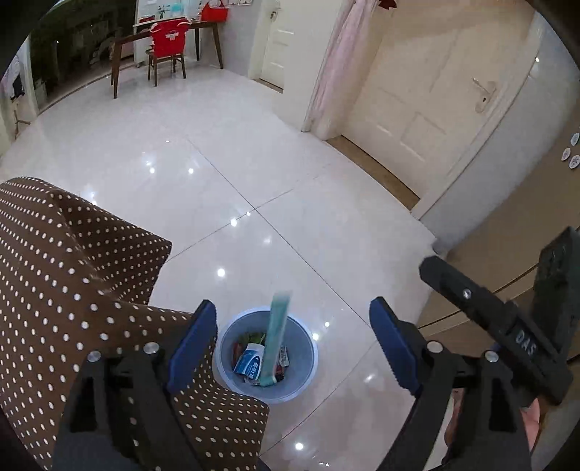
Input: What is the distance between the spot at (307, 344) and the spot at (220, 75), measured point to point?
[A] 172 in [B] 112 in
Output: [B] 112 in
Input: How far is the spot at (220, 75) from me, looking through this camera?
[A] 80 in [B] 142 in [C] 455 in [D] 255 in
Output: [A] 80 in
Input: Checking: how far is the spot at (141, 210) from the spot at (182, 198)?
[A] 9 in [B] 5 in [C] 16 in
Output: [A] 9 in
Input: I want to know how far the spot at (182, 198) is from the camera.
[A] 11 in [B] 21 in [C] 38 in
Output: [C] 38 in
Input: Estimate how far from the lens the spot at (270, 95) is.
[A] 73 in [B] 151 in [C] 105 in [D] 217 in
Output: [A] 73 in
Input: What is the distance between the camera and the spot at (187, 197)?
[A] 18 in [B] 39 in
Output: [B] 39 in
